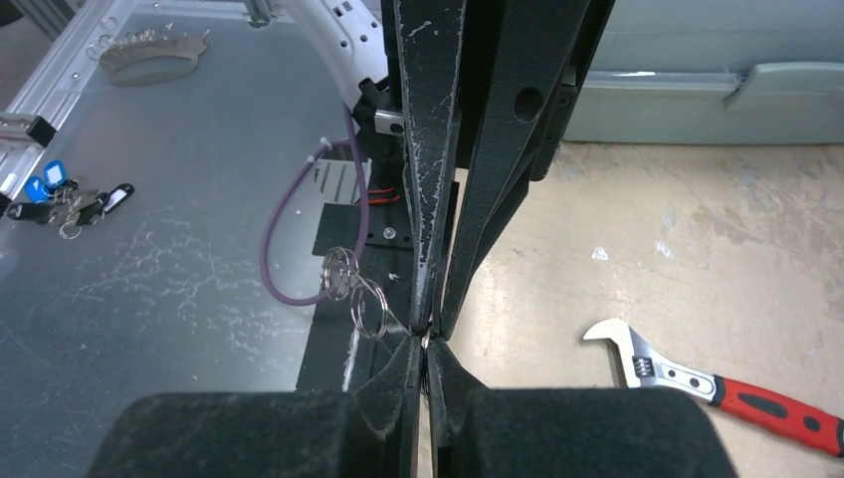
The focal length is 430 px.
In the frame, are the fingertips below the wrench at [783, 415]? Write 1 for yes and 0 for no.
0
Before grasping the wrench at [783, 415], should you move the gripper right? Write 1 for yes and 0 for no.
1
